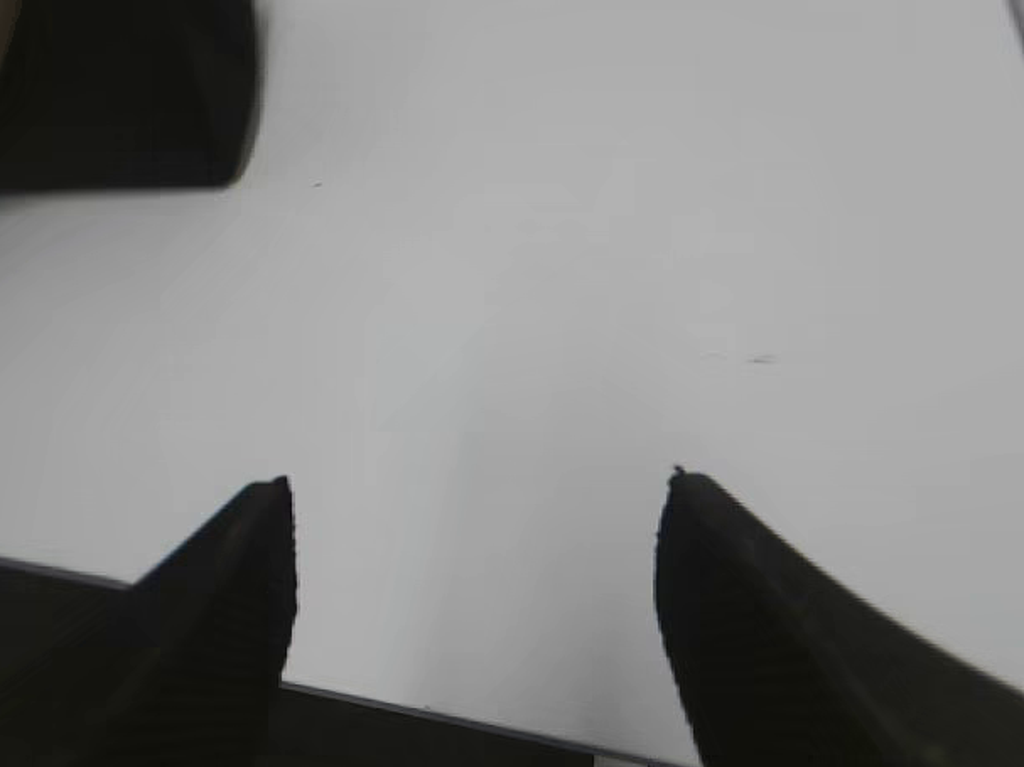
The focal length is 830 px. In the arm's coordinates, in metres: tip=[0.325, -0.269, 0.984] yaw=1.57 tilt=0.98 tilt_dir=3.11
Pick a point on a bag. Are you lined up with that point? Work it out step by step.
Bag: pixel (97, 85)
Where the gripper would land if lowered vertically: (447, 759)
Error right in the image ≈ -0.167 m
Error up in the image ≈ 0.284 m
Image right, in the arm's axes = (cos(yaw), sin(yaw)) = (cos(1.57), sin(1.57)) = (0.001, 1.000)
Image up, in the arm's axes = (-sin(yaw), cos(yaw)) = (-1.000, 0.001)
Move = error right * image right + error up * image up = -0.167 * (0.001, 1.000) + 0.284 * (-1.000, 0.001) = (-0.284, -0.167) m
Target = tip + move = (0.325, -0.269) + (-0.284, -0.167) = (0.041, -0.436) m
Distance to move = sqrt((-0.284)^2 + (-0.167)^2) = 0.329 m
Lined up (within 0.02 m)? 0.329 >= 0.02, so no
